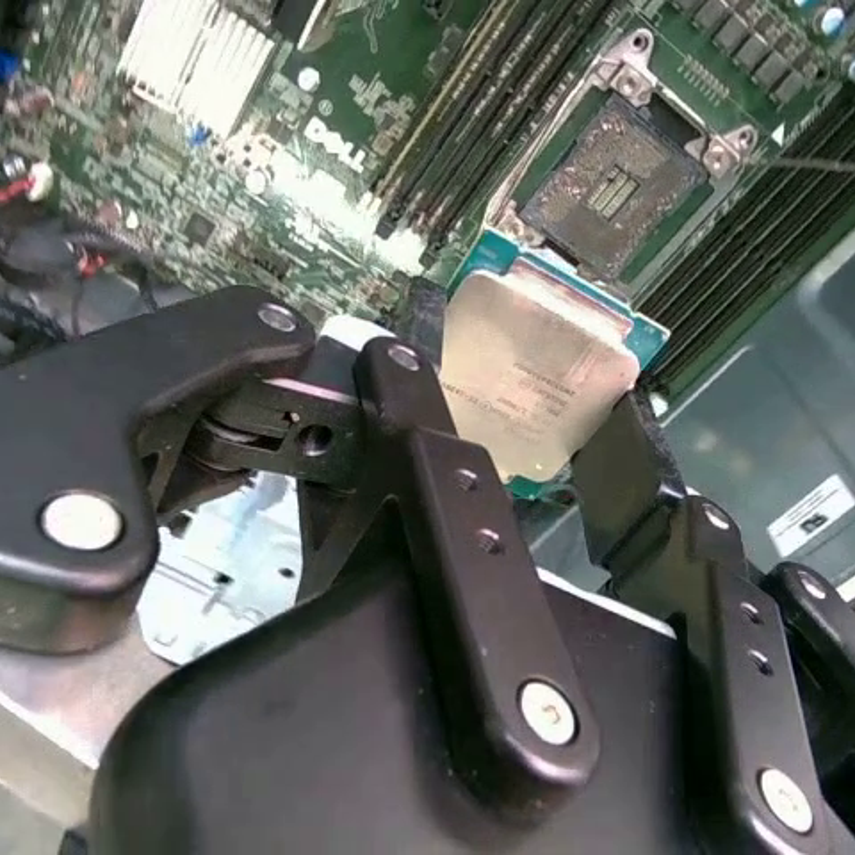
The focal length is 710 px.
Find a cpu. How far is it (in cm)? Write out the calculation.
Pixel: (542, 366)
Endpoints: (446, 306), (605, 418)
Size in pixels = √((605 − 446)² + (418 − 306)²) = 194 px
Actual size ≈ 4.2 cm
Depth = focal length × actual size ÷ size in pixels = 710 × 4.2 ÷ 194 = 15.4 cm
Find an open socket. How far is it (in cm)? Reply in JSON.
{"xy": [617, 179], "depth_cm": 28.3}
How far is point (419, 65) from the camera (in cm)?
26.2
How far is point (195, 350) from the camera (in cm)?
8.9
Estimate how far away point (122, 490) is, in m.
0.065
